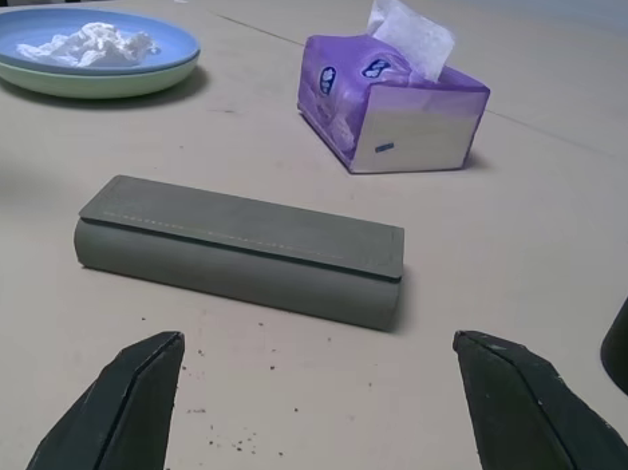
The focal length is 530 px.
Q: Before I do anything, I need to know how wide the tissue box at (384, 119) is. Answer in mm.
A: 81 millimetres
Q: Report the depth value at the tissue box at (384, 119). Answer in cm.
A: 35.3 centimetres
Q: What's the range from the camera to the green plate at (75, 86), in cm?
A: 41.2 centimetres
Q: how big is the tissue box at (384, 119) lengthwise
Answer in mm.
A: 143 millimetres
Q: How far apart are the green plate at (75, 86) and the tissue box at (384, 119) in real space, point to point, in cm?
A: 24.1 centimetres
